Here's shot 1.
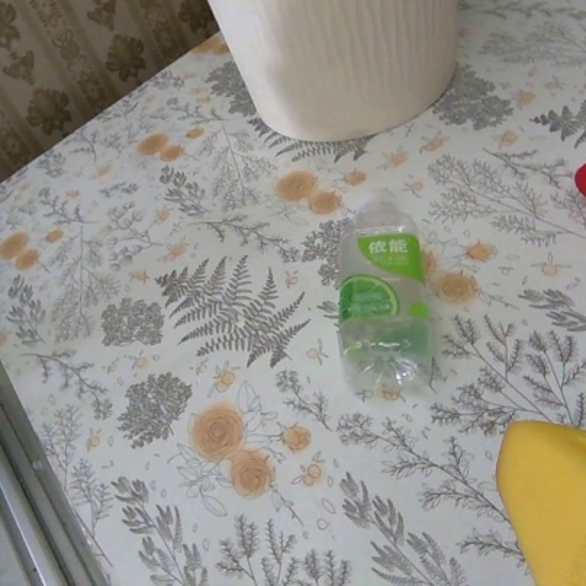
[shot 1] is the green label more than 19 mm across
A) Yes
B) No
A)
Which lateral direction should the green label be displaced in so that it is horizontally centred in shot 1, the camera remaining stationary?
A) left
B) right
A)
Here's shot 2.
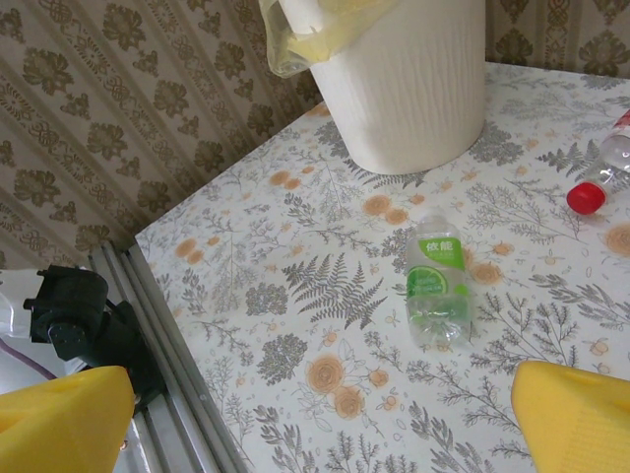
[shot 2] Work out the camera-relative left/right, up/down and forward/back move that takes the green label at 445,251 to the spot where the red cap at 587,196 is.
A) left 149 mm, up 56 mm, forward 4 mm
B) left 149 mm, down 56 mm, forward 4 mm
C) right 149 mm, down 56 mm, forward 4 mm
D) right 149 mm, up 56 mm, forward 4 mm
D)
